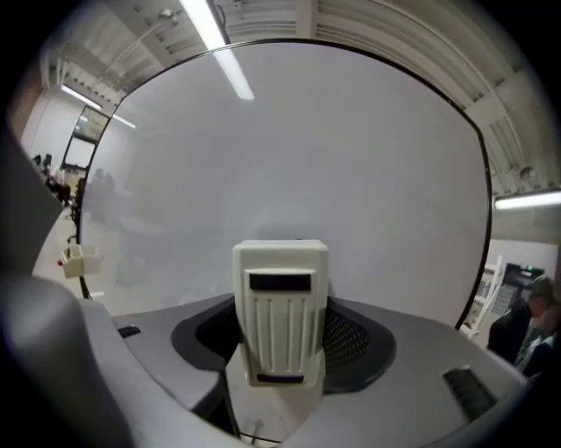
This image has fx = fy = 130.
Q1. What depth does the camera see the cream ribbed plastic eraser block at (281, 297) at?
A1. 67 mm

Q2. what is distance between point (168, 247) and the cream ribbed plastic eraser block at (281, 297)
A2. 123 mm

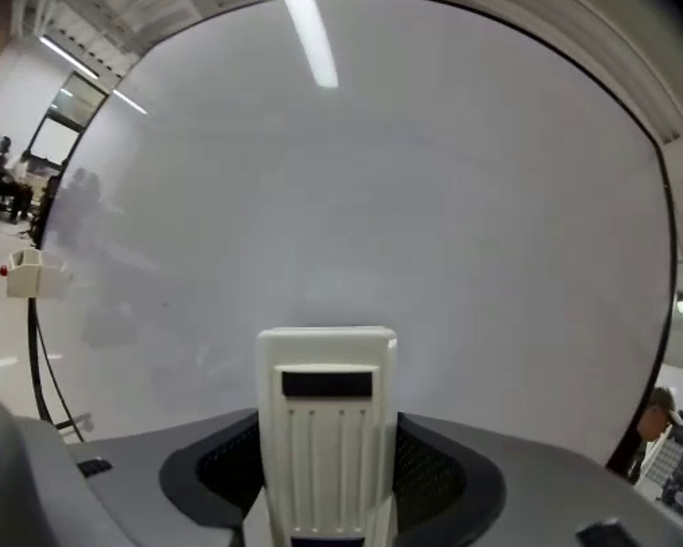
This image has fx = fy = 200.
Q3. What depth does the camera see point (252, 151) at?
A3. 116 mm

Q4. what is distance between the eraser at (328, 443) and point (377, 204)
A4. 112 mm

